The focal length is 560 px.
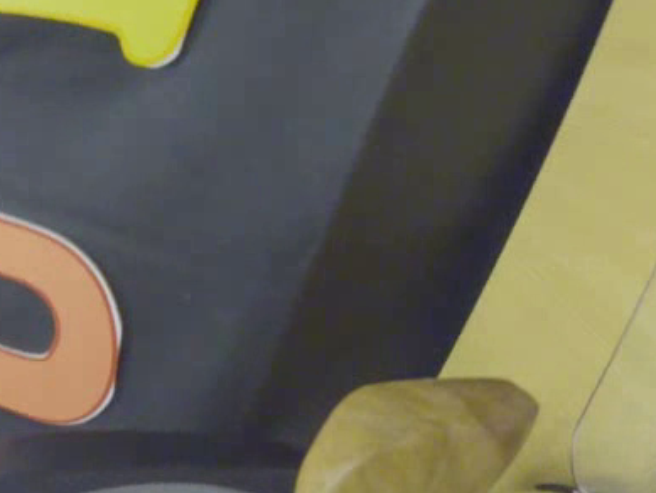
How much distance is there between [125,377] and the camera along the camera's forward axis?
56.0 cm

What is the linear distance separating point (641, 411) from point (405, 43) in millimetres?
368

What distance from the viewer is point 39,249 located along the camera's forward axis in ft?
1.600

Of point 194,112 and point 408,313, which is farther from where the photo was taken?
point 408,313

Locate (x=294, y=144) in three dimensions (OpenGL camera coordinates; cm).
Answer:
(-2.8, 10.0, -47.1)

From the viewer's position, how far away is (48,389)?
55.6cm

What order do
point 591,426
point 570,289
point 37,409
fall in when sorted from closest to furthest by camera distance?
1. point 591,426
2. point 570,289
3. point 37,409

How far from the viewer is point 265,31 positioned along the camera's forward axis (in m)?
0.423

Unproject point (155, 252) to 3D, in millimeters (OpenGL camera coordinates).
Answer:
(-159, -2, -503)

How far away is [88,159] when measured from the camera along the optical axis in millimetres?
456

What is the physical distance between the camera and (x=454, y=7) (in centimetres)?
42.8

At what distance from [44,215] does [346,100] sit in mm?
294

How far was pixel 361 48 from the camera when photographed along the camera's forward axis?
1.433ft

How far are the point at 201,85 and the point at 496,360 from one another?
379mm

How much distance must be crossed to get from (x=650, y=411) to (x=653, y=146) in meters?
0.230

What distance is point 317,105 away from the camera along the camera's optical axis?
457mm

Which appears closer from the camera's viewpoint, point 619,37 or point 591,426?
point 591,426

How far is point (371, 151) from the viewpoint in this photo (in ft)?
1.580

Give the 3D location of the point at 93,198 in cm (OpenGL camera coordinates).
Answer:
(-21.0, 5.7, -47.3)

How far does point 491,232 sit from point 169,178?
12.31 inches

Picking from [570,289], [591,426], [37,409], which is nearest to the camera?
[591,426]

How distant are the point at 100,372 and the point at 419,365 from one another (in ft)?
1.168

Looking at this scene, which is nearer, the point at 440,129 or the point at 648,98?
the point at 648,98
